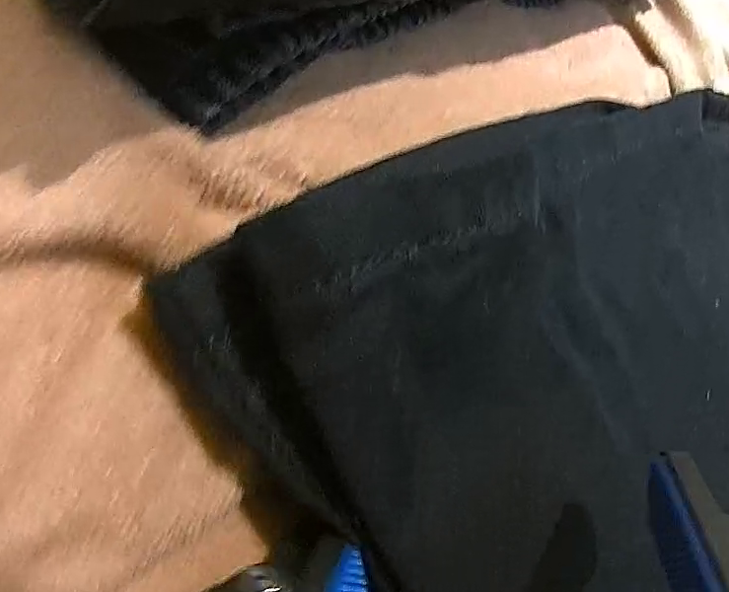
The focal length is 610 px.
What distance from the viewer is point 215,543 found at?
9.3cm

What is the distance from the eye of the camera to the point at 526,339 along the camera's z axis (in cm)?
12.7

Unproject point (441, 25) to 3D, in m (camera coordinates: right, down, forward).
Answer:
(0.019, -0.080, 0.167)

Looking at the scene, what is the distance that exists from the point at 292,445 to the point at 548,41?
0.562 ft

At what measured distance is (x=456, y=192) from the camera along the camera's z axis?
0.396 ft

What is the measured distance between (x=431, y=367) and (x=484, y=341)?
1.5 centimetres

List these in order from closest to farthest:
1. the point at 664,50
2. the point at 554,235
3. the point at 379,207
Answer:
the point at 379,207 < the point at 554,235 < the point at 664,50

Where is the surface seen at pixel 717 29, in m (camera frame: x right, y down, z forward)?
(0.206, -0.168, 0.300)

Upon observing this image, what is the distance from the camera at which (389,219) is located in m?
0.109

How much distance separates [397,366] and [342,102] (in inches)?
2.53

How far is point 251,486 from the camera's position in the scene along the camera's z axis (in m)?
0.099

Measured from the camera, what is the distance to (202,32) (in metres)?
0.099

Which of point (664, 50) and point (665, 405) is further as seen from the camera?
point (664, 50)

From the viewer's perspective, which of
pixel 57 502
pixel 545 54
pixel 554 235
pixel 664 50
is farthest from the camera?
pixel 664 50

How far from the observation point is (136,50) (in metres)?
0.098

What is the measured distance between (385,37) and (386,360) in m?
0.089

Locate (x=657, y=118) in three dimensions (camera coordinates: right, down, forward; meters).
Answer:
(0.093, -0.059, 0.176)

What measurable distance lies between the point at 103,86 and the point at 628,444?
139mm

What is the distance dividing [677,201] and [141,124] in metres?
0.158

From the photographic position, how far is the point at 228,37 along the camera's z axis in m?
0.103

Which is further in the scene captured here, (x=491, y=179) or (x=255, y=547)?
(x=491, y=179)

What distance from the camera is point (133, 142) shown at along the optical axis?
0.100 m

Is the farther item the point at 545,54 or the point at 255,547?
the point at 545,54
